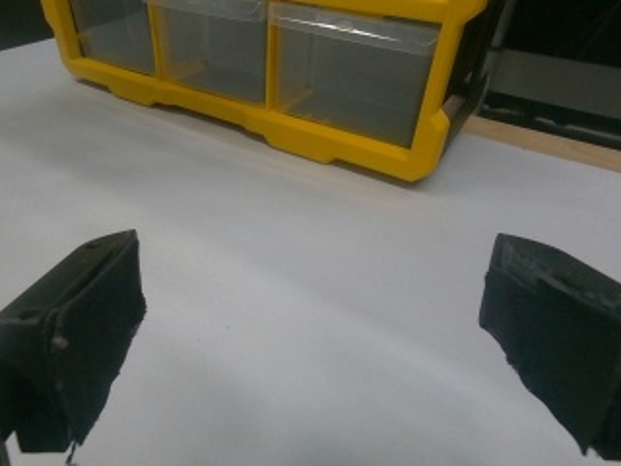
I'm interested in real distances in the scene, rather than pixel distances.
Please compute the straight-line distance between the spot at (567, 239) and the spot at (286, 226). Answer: Roughly 17.4 centimeters in a straight line.
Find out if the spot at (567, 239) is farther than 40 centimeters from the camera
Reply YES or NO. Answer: NO.
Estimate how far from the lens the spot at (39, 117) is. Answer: Somewhere near 36.1 centimeters.
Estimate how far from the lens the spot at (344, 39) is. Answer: About 27.2 centimeters.
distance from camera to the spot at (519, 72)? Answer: 152.7 centimeters.
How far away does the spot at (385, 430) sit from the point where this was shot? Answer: I'd estimate 16.9 centimeters.
